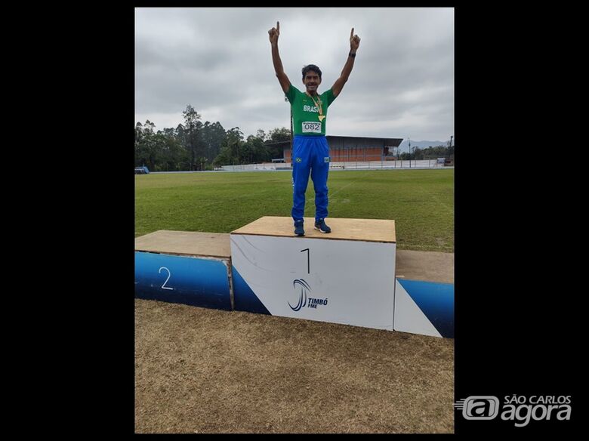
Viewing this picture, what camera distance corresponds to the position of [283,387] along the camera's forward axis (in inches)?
82.2

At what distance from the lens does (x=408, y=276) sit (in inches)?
108

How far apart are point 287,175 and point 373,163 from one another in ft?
77.8

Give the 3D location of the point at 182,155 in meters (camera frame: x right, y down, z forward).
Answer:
(-24.46, -14.25, 64.81)

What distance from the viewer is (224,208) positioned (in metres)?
9.46

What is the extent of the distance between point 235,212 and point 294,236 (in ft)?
19.3

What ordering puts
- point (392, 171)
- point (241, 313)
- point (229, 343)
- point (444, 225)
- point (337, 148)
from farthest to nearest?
1. point (337, 148)
2. point (392, 171)
3. point (444, 225)
4. point (241, 313)
5. point (229, 343)

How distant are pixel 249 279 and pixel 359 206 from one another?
21.7 ft

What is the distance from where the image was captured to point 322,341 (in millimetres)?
2650

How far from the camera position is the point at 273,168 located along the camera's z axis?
50062 millimetres

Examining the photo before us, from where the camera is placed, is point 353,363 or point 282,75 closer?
point 353,363

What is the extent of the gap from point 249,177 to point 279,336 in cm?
2555

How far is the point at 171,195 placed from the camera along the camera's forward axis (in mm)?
13859

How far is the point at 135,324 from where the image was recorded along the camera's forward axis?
3.00 metres

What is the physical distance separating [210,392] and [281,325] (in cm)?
100

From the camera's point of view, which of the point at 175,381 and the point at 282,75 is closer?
the point at 175,381

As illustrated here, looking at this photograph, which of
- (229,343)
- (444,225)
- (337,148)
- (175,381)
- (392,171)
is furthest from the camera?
(337,148)

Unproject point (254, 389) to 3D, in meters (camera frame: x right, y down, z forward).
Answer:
(-0.28, 1.18, 2.07)

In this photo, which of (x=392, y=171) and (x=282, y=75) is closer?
(x=282, y=75)

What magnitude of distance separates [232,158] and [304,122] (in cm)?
6498

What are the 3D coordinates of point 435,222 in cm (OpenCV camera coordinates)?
(328, 4, 693)

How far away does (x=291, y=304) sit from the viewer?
3.07 metres

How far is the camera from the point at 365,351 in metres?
2.50
